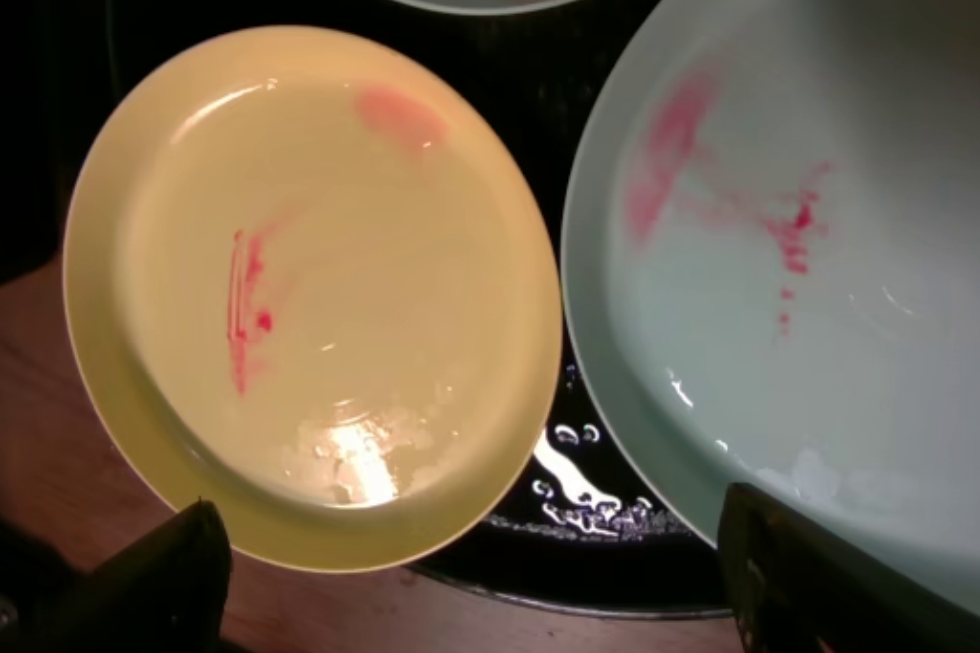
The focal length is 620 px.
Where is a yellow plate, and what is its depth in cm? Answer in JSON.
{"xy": [309, 280], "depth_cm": 22.2}
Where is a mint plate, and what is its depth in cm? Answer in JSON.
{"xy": [845, 263], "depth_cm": 16.3}
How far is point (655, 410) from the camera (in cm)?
18.5
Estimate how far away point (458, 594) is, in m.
0.255
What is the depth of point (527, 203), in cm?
18.2
